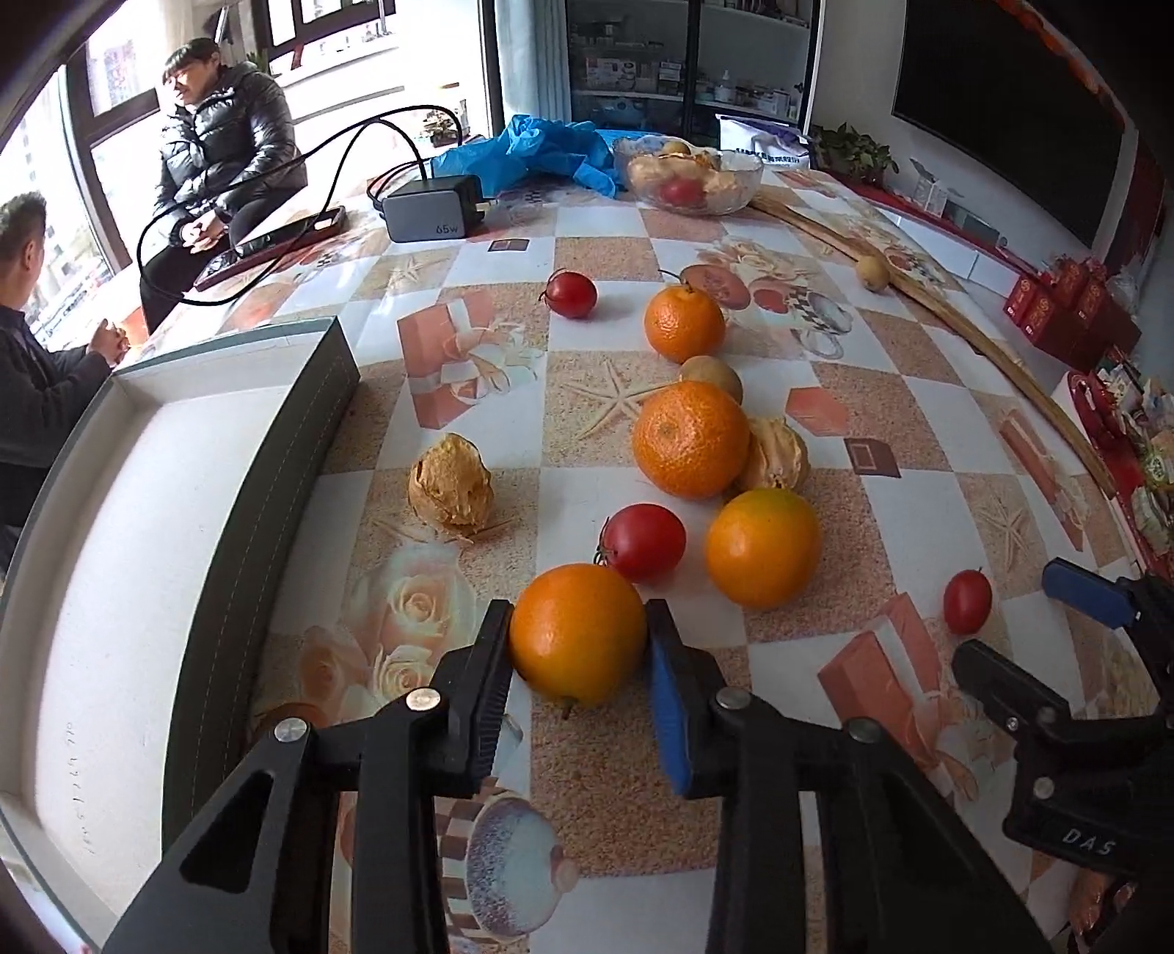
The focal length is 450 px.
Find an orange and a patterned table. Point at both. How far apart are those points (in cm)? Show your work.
Orange: at (576, 631), depth ≈ 9.6 cm
Patterned table: at (625, 779), depth ≈ 10.2 cm
Gap in the image plane ≈ 4.7 cm
Depth gap = 10.2 - 9.6 = 0.6 cm
Straight-line distance = sqrt(gap in the image plane^2 + depth gap^2) = sqrt(4.7^2 + 0.6^2) = 4.7 cm
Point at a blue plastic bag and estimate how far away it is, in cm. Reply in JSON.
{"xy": [527, 149], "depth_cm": 28.3}
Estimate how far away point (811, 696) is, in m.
0.112
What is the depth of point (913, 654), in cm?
11.5
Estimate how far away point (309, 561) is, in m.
0.137
